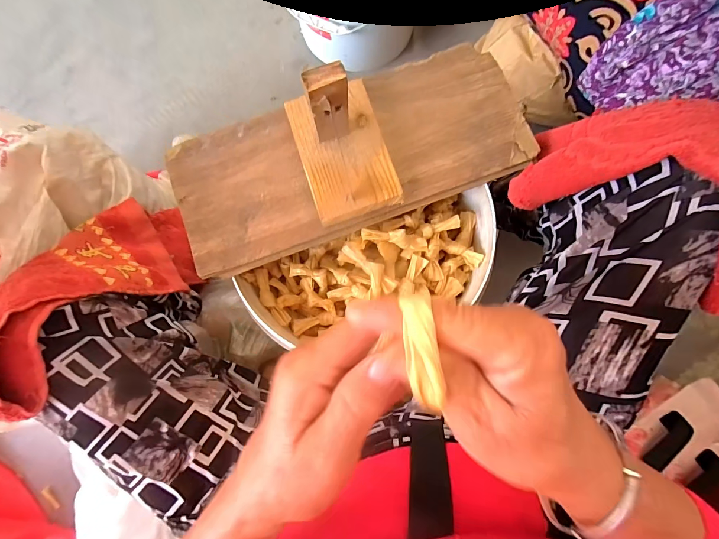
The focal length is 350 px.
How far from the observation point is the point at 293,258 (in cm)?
43.5

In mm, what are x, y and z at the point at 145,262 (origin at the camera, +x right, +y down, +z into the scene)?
(-266, -8, 439)

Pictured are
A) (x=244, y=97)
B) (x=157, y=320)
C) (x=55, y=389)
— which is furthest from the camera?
(x=244, y=97)

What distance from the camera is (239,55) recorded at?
81.6cm

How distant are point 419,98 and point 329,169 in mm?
135

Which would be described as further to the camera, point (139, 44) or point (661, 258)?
point (139, 44)

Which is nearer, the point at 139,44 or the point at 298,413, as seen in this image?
the point at 298,413

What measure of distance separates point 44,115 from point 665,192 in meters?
1.078

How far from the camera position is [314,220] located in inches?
15.03

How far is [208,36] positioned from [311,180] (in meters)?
0.722

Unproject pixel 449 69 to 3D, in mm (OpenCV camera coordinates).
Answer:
(103, -228, 402)

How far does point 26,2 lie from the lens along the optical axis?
0.859m

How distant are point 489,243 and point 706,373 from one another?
585mm

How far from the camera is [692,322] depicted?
68.0 centimetres

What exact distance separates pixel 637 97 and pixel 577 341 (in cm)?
26.5

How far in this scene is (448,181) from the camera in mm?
385

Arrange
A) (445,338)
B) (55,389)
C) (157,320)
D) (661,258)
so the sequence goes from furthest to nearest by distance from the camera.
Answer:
1. (157,320)
2. (55,389)
3. (661,258)
4. (445,338)

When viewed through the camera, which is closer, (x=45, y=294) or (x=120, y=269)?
(x=45, y=294)

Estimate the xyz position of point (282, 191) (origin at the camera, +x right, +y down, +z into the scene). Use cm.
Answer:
(-8.5, -8.6, 38.9)

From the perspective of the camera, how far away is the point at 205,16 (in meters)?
0.842

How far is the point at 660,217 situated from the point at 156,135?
2.839ft

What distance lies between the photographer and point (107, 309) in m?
0.351

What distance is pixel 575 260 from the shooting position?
306 mm
